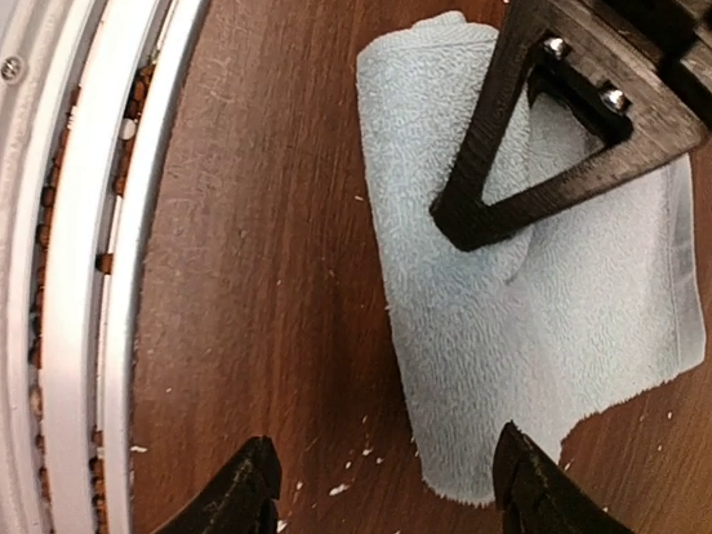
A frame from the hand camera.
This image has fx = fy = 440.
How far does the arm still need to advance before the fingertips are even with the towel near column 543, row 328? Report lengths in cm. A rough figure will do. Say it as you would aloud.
seven centimetres

